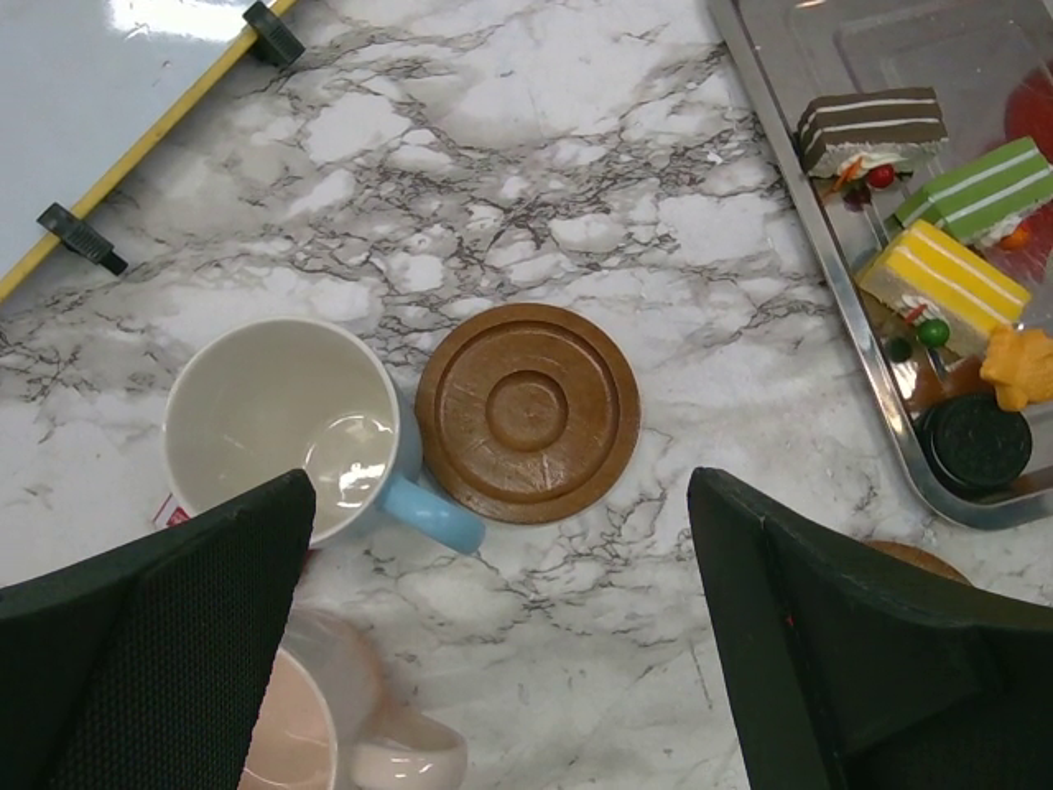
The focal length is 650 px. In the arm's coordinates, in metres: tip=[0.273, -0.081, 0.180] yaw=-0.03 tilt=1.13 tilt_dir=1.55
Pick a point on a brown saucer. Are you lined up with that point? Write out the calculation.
Brown saucer: at (527, 412)
Going straight down, the gripper lands at: (523, 528)
Error right in the picture ~ 0.002 m
Error up in the picture ~ 0.056 m
Picture right, in the arm's axes = (cos(yaw), sin(yaw)) = (cos(-0.03), sin(-0.03)) = (1.000, -0.030)
Picture up, in the arm's axes = (-sin(yaw), cos(yaw)) = (0.030, 1.000)
Move = error right * picture right + error up * picture up = 0.002 * (1.000, -0.030) + 0.056 * (0.030, 1.000) = (0.004, 0.056) m
New position = tip + move = (0.273, -0.081) + (0.004, 0.056) = (0.277, -0.025) m
Distance to move = sqrt(0.004**2 + 0.056**2) = 0.056 m
Lined up (within 0.02 m)? 0.056 >= 0.02, so no
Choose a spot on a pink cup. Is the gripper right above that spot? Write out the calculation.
Pink cup: at (329, 724)
Going straight down, the gripper lands at: (523, 528)
Error right in the picture ~ -0.062 m
Error up in the picture ~ -0.069 m
Picture right, in the arm's axes = (cos(yaw), sin(yaw)) = (cos(-0.03), sin(-0.03)) = (1.000, -0.030)
Picture up, in the arm's axes = (-sin(yaw), cos(yaw)) = (0.030, 1.000)
Move = error right * picture right + error up * picture up = -0.062 * (1.000, -0.030) + (-0.069) * (0.030, 1.000) = (-0.064, -0.067) m
New position = tip + move = (0.273, -0.081) + (-0.064, -0.067) = (0.209, -0.148) m
Distance to move = sqrt((-0.064)**2 + (-0.067)**2) = 0.093 m
Lined up (within 0.02 m)? 0.093 >= 0.02, so no
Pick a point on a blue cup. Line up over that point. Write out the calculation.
Blue cup: at (280, 420)
Going straight down, the gripper lands at: (523, 528)
Error right in the picture ~ -0.106 m
Error up in the picture ~ 0.046 m
Picture right, in the arm's axes = (cos(yaw), sin(yaw)) = (cos(-0.03), sin(-0.03)) = (1.000, -0.030)
Picture up, in the arm's axes = (-sin(yaw), cos(yaw)) = (0.030, 1.000)
Move = error right * picture right + error up * picture up = -0.106 * (1.000, -0.030) + 0.046 * (0.030, 1.000) = (-0.105, 0.049) m
New position = tip + move = (0.273, -0.081) + (-0.105, 0.049) = (0.168, -0.032) m
Distance to move = sqrt((-0.105)**2 + 0.049**2) = 0.116 m
Lined up already (within 0.02 m)? 0.116 >= 0.02, so no
